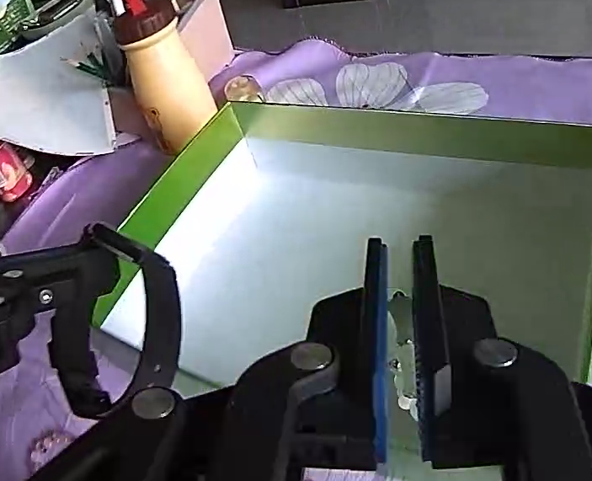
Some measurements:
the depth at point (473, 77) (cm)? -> About 45.1 centimetres.
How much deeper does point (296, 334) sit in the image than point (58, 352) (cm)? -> About 14.1 centimetres.
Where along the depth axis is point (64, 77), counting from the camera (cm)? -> About 52.3 centimetres.
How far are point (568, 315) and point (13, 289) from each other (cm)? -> About 27.2 centimetres.
